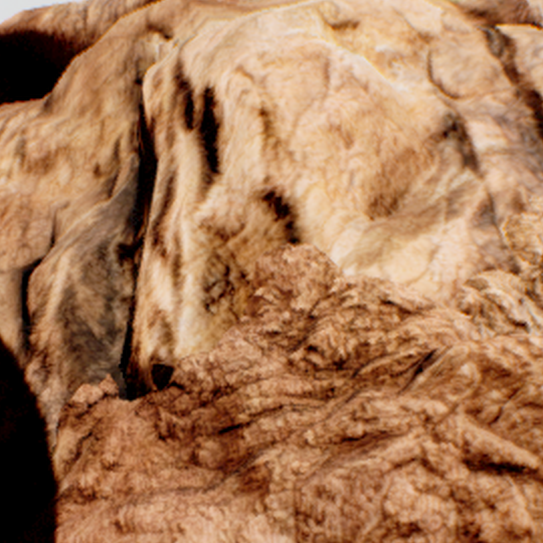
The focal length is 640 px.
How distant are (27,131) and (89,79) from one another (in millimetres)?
1200

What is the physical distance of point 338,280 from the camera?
16.0ft

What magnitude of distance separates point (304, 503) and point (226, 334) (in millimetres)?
1732

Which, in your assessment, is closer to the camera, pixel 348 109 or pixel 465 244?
pixel 465 244

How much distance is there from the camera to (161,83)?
22.3 ft

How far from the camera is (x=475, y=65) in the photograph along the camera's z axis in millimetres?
8297

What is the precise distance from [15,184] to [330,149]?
15.4 feet

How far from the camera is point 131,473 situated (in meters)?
4.36

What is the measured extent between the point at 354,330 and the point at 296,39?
11.4 feet

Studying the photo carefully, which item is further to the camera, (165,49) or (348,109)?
(165,49)

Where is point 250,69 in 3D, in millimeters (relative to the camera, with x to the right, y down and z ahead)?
(-247, -1685, 6231)

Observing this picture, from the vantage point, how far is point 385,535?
3.34 m

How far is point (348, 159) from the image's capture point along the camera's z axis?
6002mm

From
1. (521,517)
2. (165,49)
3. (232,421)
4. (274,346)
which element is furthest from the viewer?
(165,49)

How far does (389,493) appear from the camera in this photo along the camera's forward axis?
3415 millimetres

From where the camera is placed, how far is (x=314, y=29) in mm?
7301

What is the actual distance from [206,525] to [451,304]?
2452mm

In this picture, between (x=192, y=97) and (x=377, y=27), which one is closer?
(x=192, y=97)

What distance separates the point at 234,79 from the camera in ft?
19.9

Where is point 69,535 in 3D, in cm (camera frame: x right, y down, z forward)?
(-134, 175, 390)

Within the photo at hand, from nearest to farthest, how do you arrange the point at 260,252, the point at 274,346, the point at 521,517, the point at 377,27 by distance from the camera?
the point at 521,517 < the point at 274,346 < the point at 260,252 < the point at 377,27

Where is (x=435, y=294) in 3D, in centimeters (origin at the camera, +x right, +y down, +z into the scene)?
(113, 22, 493)

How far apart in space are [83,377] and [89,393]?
0.66 ft
